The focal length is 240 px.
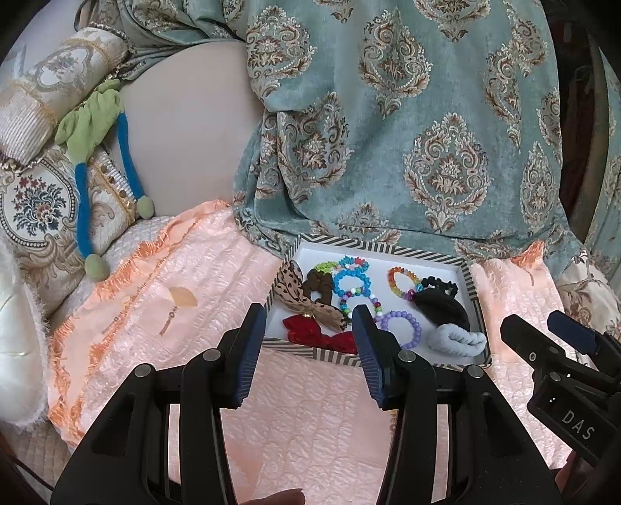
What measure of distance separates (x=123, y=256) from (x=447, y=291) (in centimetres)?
73.2

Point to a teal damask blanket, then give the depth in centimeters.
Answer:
(408, 136), 42.3 centimeters

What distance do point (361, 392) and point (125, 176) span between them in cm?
83.8

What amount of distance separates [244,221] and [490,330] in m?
0.513

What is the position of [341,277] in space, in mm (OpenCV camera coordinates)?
(58, 39, 407)

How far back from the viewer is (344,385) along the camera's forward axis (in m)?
0.264

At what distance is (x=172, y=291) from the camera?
1.259 ft

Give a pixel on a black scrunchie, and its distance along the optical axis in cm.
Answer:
[441,307], 30.7 cm

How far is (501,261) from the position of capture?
402 millimetres

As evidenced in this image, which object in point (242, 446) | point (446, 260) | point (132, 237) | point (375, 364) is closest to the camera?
point (375, 364)

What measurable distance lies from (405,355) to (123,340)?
41.2 cm

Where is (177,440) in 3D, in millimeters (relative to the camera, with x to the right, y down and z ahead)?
(-151, 217, 184)

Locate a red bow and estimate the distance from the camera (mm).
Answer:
(318, 334), 306 mm

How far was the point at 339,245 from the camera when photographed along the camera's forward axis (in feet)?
1.463

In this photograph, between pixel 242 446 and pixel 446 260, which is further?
pixel 446 260

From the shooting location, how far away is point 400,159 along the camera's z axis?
440 mm

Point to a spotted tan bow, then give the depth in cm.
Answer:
(301,297), 34.2 cm

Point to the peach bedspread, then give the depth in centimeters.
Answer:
(295,420), 22.6 centimeters

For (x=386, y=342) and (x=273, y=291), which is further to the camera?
(x=273, y=291)

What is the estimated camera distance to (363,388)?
0.259 m

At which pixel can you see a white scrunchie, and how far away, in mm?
[458,338], 261 mm

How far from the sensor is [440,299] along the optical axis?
1.041 feet

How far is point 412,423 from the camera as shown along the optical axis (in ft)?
0.154
